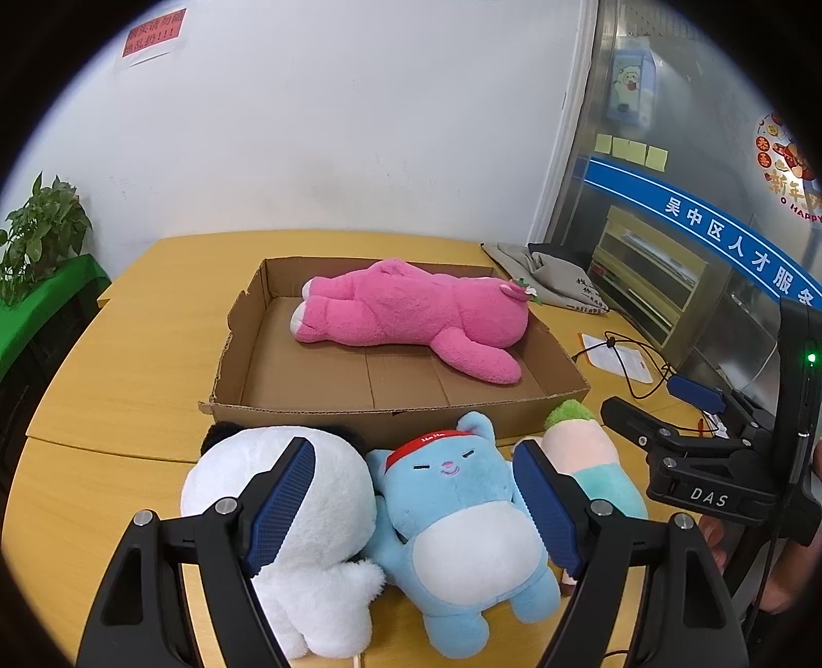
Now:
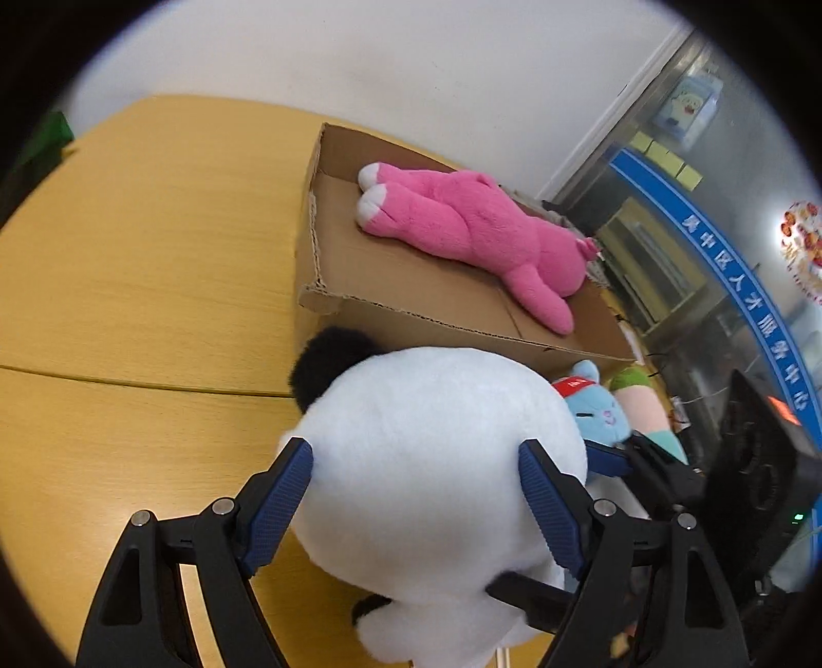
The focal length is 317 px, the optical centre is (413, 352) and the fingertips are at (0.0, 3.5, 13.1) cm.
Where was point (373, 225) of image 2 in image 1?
[300, 336]
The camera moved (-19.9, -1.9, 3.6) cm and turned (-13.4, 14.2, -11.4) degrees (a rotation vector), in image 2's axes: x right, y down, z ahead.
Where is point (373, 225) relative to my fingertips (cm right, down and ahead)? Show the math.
Same point in image 1: (300, 336)
Lens distortion: small
With the camera's turn undone = (300, 336) rotated by (13.4, -14.2, 11.4) degrees = (207, 216)
Disparity in x = 207 - 373 = -166 px
Pixels from centre = 207 - 413 = -206 px
Depth = (focal length × move right - pixels from centre × move ahead) / disparity = (317 × (-19.9) - (-206) × 3.6) / (-166) = (-6308.3 - (-741.6)) / (-166) = -5566.7 / (-166) = 33.5 cm
Right of the camera ≈ -4.5 cm
Down from the camera ≈ -14.4 cm
Offset = (right, down, depth) - fingertips = (-4.5, -14.4, 33.5) - (0.0, 3.5, 13.1) = (-4.5, -17.9, 20.4) cm
Is that point where the fingertips would close? no
